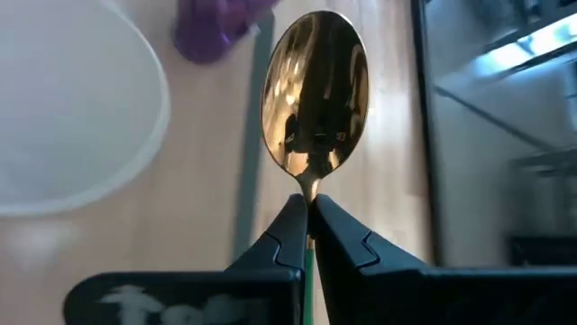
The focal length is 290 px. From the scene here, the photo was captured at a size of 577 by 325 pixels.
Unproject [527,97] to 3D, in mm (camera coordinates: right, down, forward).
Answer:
(2563, -672, 3099)

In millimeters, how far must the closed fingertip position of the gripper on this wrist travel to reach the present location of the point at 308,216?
18

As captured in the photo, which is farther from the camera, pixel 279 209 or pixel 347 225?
pixel 279 209

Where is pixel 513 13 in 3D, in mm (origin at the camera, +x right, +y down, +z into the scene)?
(2206, -1442, 2838)

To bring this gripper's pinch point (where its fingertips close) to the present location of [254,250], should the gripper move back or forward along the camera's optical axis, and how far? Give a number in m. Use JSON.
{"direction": "back", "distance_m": 0.043}

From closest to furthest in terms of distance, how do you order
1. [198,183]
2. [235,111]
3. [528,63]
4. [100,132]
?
1. [100,132]
2. [198,183]
3. [235,111]
4. [528,63]

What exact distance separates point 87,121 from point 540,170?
3.53m

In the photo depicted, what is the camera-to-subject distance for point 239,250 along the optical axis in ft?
0.94

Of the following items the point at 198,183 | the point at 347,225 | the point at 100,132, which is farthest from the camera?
the point at 198,183

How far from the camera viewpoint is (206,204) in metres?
0.28

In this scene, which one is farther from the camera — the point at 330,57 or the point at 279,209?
the point at 279,209

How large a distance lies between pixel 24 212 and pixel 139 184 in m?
0.08

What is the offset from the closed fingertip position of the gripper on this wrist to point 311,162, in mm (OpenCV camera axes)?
(-2, -18, -5)

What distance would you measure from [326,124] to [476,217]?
251.6cm

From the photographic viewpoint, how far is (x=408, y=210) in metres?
0.44

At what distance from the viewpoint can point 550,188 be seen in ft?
8.96

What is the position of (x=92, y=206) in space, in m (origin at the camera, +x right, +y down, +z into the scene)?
(-0.155, 0.036, 0.232)

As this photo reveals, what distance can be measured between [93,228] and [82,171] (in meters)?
0.05

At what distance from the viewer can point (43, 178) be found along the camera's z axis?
0.22 meters

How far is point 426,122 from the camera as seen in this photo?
0.49 metres

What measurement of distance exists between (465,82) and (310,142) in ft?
9.38

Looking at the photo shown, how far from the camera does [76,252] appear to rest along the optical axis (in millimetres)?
221

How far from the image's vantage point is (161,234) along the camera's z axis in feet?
0.84

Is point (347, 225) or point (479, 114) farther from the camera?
point (479, 114)

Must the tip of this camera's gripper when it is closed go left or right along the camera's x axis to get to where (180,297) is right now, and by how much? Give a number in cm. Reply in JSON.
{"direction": "left", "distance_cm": 2.3}

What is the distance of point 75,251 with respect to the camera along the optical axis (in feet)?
0.72

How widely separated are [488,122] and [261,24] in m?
2.81
